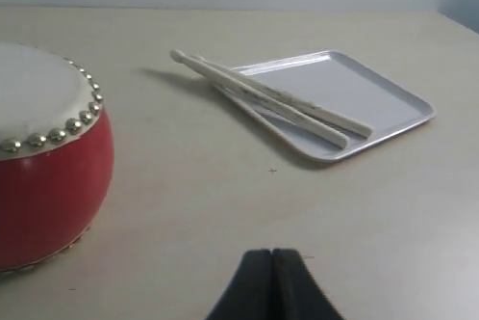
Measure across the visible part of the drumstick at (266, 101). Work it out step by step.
True size ~ 22.8 cm
Edges: (170, 52), (347, 143)
Size in the image = sqrt((347 - 170)**2 + (143 - 52)**2) = 199 px
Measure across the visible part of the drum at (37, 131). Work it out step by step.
True size ~ 13.7 cm
Edges: (37, 49), (37, 262)
Size in the image = 262 - 49 = 213 px
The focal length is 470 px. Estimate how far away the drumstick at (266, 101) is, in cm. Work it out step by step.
Distance from the camera = focal length * true size / size in the image = 470 * 22.8 / 199 = 53.8 cm
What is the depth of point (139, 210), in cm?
36.7
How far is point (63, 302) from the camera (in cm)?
29.2
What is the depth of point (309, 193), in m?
0.434
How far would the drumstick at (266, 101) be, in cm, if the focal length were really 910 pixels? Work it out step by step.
Distance from the camera = focal length * true size / size in the image = 910 * 22.8 / 199 = 104.3 cm
